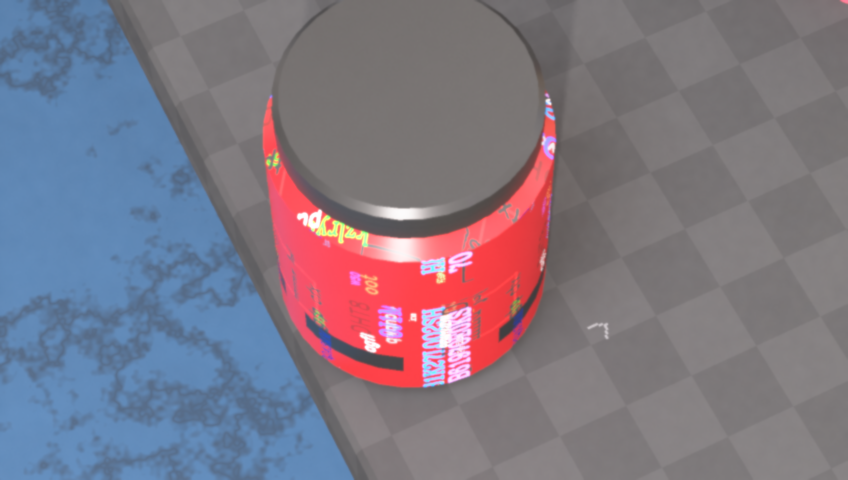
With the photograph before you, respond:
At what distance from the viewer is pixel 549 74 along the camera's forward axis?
819 mm

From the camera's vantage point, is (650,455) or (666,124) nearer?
(650,455)

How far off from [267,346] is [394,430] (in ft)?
2.70

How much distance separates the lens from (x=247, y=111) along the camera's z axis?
0.81m

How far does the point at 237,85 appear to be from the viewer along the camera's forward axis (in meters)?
0.82

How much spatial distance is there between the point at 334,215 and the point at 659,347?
134 mm

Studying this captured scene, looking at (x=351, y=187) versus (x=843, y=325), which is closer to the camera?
(x=351, y=187)

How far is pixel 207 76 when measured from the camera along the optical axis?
0.82m

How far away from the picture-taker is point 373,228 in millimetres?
683

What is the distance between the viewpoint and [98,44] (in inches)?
66.26

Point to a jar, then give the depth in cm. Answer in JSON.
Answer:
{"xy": [410, 186], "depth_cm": 67.9}

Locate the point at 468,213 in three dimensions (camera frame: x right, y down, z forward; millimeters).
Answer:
(12, -7, 681)

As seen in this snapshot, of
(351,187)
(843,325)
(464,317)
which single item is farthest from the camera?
(843,325)

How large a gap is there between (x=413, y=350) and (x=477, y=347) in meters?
0.02

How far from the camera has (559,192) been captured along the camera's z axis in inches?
31.46

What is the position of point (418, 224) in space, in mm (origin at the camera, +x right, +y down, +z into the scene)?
(-1, -4, 679)

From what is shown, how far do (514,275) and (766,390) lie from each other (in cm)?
9.4

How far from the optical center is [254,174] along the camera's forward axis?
2.634 ft
